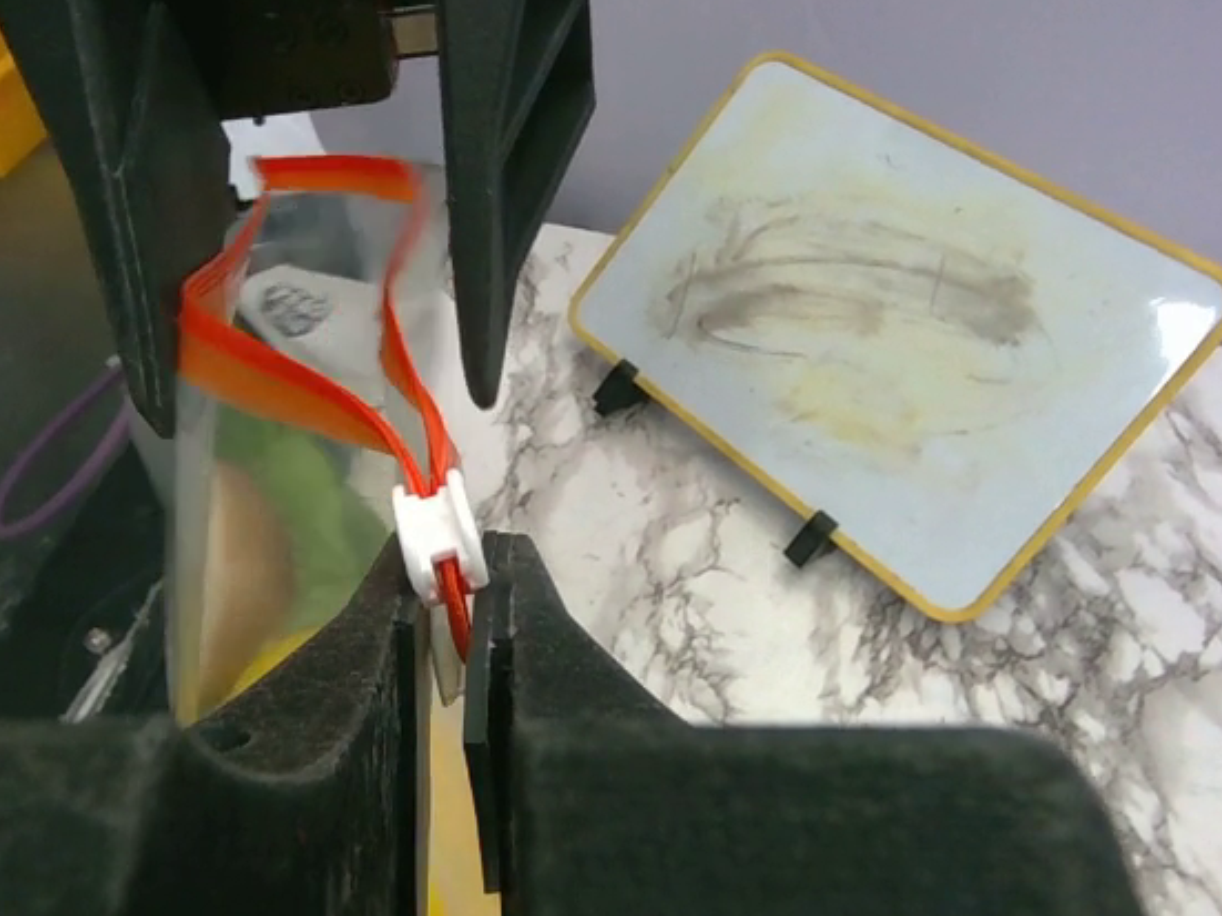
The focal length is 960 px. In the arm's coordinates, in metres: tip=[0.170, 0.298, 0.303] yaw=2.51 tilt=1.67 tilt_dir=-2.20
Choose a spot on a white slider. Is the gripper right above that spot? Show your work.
White slider: at (435, 522)
Where the gripper would land: below the image
Error right in the image ≈ -0.005 m
Error up in the image ≈ -0.012 m, ignoring height (the point only appears above the landing spot because of the viewpoint)
Image right, in the arm's axes = (cos(yaw), sin(yaw)) = (cos(2.51), sin(2.51)) = (-0.807, 0.590)
Image up, in the arm's axes = (-sin(yaw), cos(yaw)) = (-0.590, -0.807)
Move = error right × image right + error up × image up = -0.005 × (-0.807, 0.590) + (-0.012) × (-0.590, -0.807) = (0.011, 0.007) m
Goal = tip + move = (0.170, 0.298) + (0.011, 0.007) = (0.181, 0.305) m
Distance to move = √(0.011² + 0.007²) = 0.013 m
Lined up (within 0.02 m)? 0.013 < 0.02, so yes
